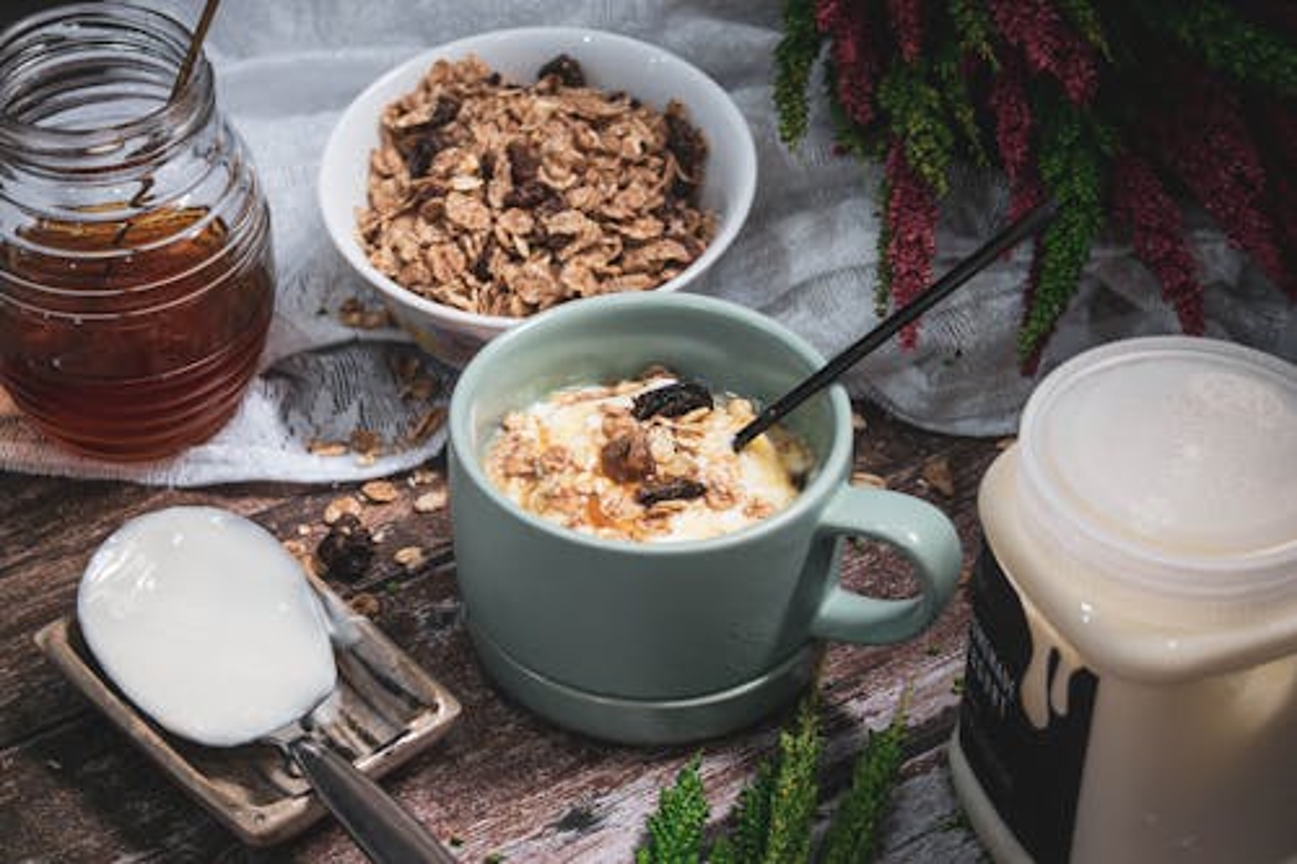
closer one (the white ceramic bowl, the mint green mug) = mint green mug
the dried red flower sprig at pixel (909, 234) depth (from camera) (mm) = 924
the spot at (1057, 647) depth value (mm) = 797
